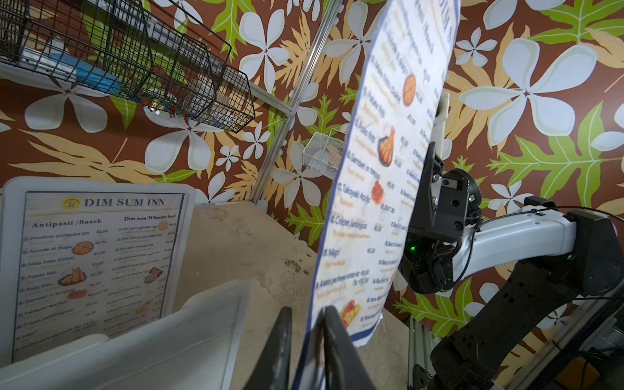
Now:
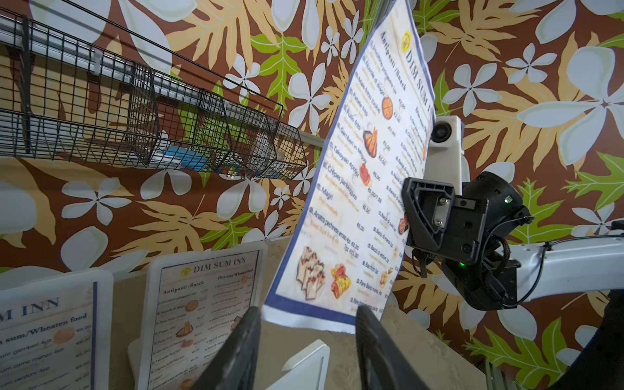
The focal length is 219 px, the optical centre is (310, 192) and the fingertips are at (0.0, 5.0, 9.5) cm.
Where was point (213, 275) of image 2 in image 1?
[116, 214]
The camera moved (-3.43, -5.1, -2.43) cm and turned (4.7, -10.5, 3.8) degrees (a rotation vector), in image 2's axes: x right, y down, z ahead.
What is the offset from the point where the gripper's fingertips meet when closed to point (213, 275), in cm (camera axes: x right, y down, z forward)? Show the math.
In image 1: (116, 214)
Lens distortion: small, but non-square pixels can throw off triangulation
Estimated depth ≈ 30.9 cm
Right of the camera ≈ -13.7 cm
Down from the camera ≈ 11.0 cm
From the fingertips = (right, down, depth) - fingertips = (-13.7, 11.0, 30.9) - (0.0, 5.0, 9.5) = (-13.7, 6.0, 21.4) cm
Would the fingertips close on that exact spot? no
